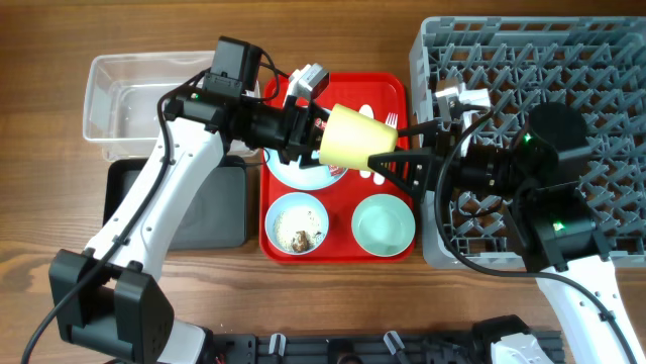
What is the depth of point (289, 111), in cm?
59.3
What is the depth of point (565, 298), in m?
0.458
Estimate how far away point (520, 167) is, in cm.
49.6
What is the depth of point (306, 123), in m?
0.577
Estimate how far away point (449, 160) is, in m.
0.502
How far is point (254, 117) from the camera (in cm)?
59.7
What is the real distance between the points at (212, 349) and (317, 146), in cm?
36.9
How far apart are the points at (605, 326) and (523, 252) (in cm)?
9.8
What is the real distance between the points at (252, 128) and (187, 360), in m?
0.336
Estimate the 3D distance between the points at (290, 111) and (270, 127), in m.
0.034
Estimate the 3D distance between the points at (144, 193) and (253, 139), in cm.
18.6
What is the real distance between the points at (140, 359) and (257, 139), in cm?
29.3
